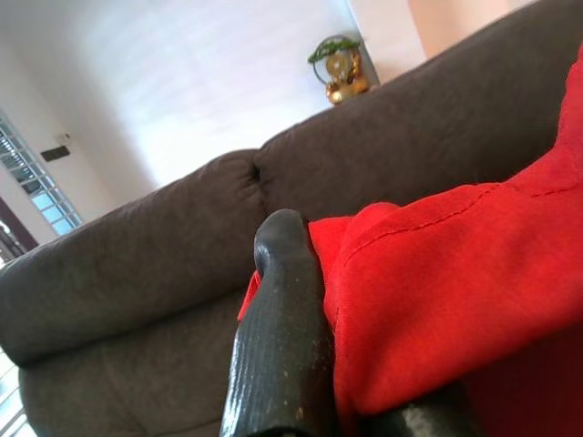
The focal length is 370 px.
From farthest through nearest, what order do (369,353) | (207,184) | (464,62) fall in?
(207,184) > (464,62) > (369,353)

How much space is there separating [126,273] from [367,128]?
1.483 ft

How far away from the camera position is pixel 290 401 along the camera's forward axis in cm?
5.2

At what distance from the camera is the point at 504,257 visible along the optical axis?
5.4 cm

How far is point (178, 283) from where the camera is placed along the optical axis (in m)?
0.61

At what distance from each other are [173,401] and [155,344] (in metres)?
0.10

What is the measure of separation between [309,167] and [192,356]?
1.251 ft

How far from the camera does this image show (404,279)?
0.177 ft

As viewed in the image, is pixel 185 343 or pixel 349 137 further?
pixel 185 343

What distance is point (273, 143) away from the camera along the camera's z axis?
58.2cm

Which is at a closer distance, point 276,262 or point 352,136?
point 276,262

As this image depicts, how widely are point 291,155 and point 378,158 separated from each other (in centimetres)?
13.1

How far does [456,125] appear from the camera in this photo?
463mm

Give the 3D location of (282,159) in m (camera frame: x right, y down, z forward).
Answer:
(-0.018, -0.088, 0.558)

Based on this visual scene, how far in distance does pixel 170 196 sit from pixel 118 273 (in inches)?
6.23

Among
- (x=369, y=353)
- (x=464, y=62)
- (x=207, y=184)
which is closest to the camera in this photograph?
(x=369, y=353)

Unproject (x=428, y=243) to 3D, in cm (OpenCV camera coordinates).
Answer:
(2.0, 0.4, 5.6)

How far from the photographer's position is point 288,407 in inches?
2.05

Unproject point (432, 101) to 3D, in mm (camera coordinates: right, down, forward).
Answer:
(177, -150, 472)

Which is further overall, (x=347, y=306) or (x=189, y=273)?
(x=189, y=273)

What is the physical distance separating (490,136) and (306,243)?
0.46 metres

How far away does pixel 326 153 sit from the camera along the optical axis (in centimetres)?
52.5

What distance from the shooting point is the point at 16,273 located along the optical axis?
683 millimetres
